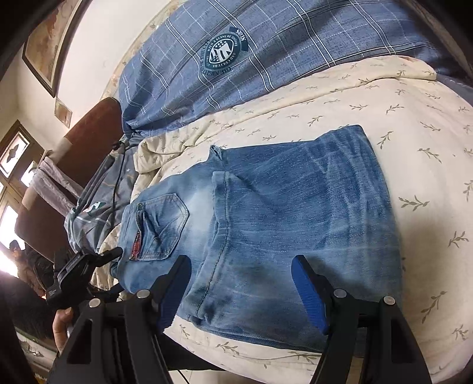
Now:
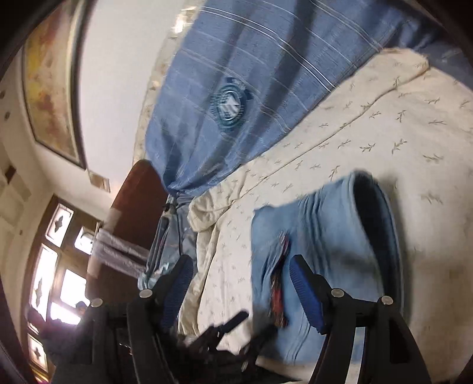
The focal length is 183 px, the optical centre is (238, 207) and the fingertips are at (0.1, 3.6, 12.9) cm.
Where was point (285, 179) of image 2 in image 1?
[253, 126]
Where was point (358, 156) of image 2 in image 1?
[345, 112]
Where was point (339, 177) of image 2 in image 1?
[322, 127]
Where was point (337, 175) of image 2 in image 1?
[318, 123]
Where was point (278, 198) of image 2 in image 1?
[239, 141]
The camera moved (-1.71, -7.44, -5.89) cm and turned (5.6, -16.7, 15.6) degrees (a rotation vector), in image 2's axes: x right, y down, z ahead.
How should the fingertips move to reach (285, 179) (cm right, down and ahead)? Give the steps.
In image 1: (253, 126)
Lens distortion: too large to triangulate
Depth ≈ 36.3 cm
Right of the camera ≈ 9.6 cm
Down from the camera ≈ -5.8 cm
Offset = (right, down, depth) − fingertips = (9.6, -5.8, 36.3) − (0.1, 3.6, 12.9) = (9.5, -9.4, 23.4) cm
Between the fingers? no
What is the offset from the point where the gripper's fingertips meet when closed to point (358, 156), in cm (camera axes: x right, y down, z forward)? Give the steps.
In image 1: (345, 112)
Lens distortion: too large to triangulate
Depth ≈ 20.9 cm
Right of the camera ≈ 16.7 cm
Down from the camera ≈ -7.2 cm
Offset = (right, down, depth) − fingertips = (16.7, -7.2, 20.9) − (0.1, 3.6, 12.9) = (16.6, -10.8, 8.0) cm
Between the fingers? no
